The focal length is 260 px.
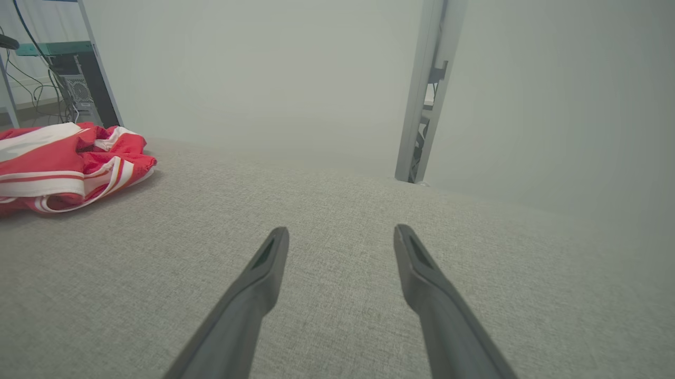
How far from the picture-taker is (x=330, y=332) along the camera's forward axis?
146 mm

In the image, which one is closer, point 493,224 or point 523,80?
point 493,224

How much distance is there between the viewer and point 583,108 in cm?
44.1

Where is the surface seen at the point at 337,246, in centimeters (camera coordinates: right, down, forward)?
(0.2, 4.7, 20.9)

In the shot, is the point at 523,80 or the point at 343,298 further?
the point at 523,80

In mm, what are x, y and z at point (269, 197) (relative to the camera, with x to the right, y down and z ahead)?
(-68, 10, 272)

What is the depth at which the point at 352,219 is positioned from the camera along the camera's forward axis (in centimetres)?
24.4

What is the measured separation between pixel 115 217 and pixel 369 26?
0.515 metres

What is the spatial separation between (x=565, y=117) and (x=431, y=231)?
16.99 inches

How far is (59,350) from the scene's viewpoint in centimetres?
12.9

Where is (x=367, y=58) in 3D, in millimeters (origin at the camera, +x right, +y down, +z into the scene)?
(67, -267, 535)

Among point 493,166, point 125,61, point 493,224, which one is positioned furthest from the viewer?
point 125,61

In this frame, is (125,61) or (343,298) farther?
(125,61)

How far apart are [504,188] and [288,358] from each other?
0.582m

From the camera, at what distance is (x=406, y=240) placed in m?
0.092

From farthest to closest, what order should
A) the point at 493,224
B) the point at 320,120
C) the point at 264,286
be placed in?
the point at 320,120, the point at 493,224, the point at 264,286

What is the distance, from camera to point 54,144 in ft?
0.796

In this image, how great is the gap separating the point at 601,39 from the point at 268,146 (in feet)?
2.329

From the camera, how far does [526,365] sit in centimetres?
13.4

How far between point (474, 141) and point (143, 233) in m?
0.569

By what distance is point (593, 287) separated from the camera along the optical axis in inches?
7.46

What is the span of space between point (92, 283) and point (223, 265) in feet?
0.274

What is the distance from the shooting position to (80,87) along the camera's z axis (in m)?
0.912
